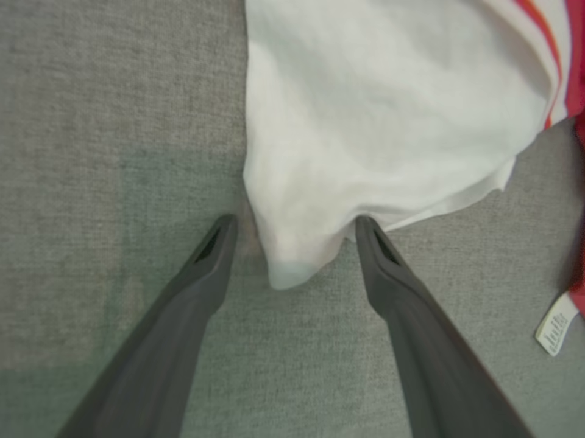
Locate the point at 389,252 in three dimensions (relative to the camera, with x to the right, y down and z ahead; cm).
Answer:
(2.8, 1.0, 8.6)

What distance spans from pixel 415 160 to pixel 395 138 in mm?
12

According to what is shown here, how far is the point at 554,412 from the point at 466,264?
0.483ft

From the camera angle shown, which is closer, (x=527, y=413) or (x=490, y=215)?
(x=490, y=215)

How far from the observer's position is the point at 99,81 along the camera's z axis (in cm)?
8.0

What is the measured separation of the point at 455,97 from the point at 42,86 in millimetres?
123

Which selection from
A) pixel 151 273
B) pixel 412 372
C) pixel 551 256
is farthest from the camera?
pixel 551 256

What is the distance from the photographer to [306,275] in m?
0.103

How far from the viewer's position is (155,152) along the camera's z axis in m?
0.086

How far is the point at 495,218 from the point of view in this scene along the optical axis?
13.6cm

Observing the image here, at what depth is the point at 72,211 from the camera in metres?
0.081

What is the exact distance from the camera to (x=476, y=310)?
13.9cm

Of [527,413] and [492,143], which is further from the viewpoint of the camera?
[527,413]

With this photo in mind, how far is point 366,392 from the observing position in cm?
12.5

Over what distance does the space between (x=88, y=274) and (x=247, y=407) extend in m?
0.071

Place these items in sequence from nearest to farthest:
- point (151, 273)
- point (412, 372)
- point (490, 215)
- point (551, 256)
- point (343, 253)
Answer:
point (412, 372), point (151, 273), point (343, 253), point (490, 215), point (551, 256)

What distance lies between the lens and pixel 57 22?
0.246 feet

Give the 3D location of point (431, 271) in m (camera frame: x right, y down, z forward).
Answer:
(0.059, 0.022, 0.127)

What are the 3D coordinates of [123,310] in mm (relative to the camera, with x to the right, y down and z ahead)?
(-51, 28, 88)

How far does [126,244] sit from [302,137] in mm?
63

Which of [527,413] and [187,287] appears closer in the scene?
[187,287]

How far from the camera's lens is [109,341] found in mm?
88

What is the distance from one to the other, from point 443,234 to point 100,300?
12.8cm
